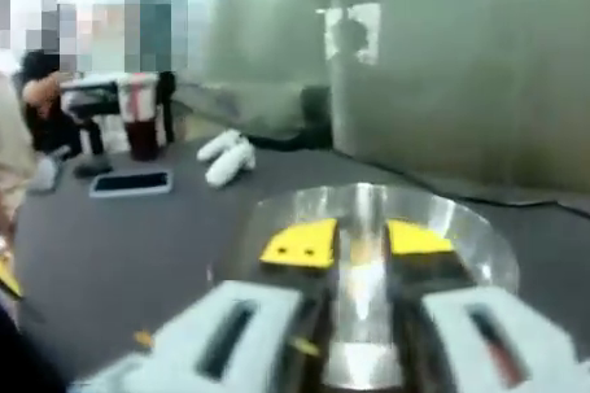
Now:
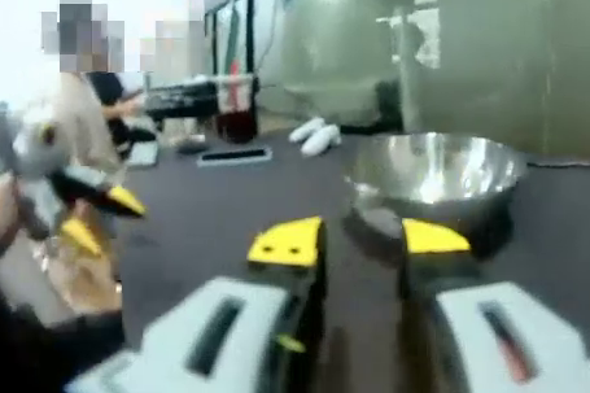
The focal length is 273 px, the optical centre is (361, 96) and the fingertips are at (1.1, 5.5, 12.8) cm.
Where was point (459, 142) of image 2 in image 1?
[397, 198]
